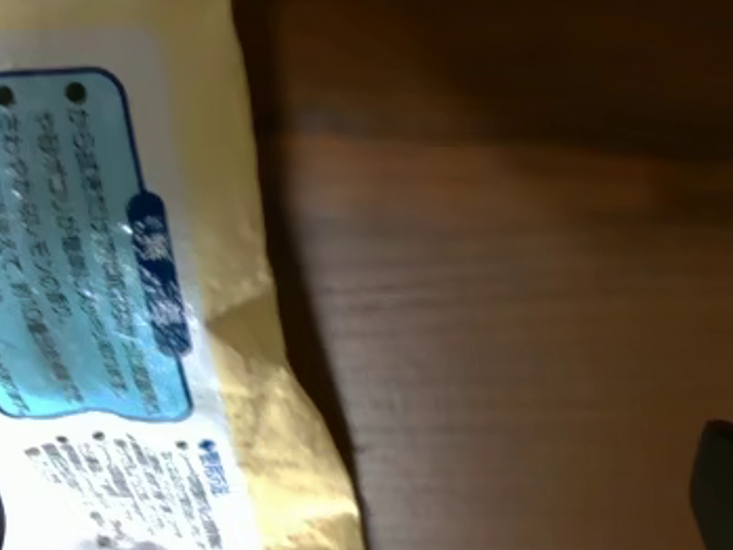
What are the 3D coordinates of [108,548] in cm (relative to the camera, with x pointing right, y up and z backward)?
(-5.6, -5.9, -14.4)

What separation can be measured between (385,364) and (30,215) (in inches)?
3.03

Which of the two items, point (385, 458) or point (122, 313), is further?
point (385, 458)

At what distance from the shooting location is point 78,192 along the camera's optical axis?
0.106 m

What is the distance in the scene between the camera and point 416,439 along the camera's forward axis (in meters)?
0.154

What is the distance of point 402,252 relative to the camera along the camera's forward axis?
140mm

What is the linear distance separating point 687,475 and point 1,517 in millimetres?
140

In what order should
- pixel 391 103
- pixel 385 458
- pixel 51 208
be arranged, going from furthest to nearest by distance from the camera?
pixel 385 458 > pixel 391 103 > pixel 51 208

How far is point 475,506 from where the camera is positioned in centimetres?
15.9

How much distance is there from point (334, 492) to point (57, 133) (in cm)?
9.2

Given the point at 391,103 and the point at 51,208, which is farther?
the point at 391,103

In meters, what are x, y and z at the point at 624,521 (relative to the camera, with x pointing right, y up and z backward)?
(0.059, -0.057, -0.161)

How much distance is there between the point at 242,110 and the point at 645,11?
7.7cm

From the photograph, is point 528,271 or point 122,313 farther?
point 528,271

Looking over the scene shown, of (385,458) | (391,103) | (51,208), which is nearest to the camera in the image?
(51,208)

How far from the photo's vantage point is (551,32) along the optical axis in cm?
12.8

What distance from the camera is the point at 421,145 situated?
0.438 ft

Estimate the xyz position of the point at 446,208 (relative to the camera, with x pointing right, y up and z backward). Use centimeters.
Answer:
(1.6, 1.3, -13.8)

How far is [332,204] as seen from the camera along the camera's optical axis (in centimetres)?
13.7

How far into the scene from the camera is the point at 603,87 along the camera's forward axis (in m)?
0.131

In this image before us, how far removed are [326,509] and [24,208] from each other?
8.8 centimetres

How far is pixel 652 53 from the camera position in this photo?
13.0cm

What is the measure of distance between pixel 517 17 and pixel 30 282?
9.9 centimetres
